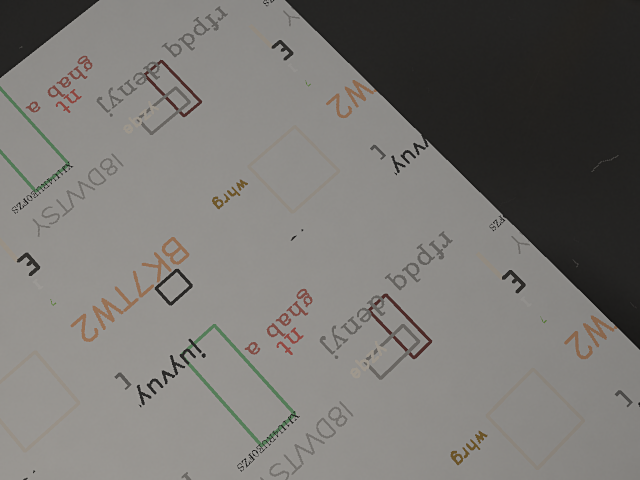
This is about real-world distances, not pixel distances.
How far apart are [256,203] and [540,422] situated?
139mm

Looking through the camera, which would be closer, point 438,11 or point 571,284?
point 571,284

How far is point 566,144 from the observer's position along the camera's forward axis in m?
0.314

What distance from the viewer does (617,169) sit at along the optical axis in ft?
1.023

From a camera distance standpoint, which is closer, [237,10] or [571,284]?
[571,284]

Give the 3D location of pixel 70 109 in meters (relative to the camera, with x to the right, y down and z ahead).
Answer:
(-0.103, -0.054, 0.314)

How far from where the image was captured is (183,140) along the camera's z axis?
311 mm

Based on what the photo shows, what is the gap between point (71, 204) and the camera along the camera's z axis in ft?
1.000

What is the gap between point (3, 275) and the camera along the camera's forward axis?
0.977 ft

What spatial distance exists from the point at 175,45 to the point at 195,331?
0.398 ft

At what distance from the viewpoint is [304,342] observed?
294 millimetres

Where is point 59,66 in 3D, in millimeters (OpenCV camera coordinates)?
(-109, -73, 318)

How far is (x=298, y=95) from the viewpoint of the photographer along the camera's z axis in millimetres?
317

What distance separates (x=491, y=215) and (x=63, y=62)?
0.618ft

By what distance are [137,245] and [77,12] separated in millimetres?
106

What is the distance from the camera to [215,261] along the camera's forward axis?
0.300 metres

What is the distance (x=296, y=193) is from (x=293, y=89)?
0.045 m

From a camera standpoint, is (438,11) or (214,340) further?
(438,11)

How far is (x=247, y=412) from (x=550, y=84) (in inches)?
7.21

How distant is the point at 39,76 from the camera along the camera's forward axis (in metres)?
0.317

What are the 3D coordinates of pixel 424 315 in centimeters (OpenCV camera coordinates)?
(4.1, 2.9, 29.7)
